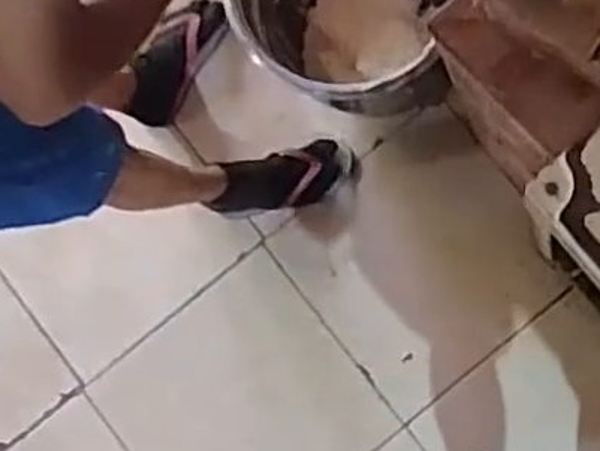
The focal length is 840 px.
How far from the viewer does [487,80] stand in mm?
1020

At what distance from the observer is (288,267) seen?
1.490 meters

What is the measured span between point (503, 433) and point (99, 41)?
35.86 inches

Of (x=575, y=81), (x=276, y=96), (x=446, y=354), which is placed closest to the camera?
(x=575, y=81)

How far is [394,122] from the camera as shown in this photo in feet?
4.748

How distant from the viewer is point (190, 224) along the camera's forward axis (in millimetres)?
1525

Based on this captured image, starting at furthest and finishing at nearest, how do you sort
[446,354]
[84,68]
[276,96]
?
[276,96] → [446,354] → [84,68]

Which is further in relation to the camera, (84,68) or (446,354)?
(446,354)

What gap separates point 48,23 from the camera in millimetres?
683

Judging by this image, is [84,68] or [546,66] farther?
[546,66]

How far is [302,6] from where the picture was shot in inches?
57.88

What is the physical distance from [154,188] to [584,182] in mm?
634

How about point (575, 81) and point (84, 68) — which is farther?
point (575, 81)

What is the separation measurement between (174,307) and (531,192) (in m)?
0.821

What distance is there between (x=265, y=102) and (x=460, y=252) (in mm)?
460

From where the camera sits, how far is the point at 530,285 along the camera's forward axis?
135.8 cm

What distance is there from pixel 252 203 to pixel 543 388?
1.911ft

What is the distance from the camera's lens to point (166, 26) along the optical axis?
1538 mm

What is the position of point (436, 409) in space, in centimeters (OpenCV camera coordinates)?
(22.8, 30.9, 138.5)

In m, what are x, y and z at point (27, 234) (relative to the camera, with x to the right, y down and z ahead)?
(-0.445, 0.021, 1.592)

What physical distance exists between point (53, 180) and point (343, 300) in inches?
24.19

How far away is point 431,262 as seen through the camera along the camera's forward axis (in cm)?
142.1

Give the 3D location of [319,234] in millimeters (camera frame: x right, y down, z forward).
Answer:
(40, 17, 1480)
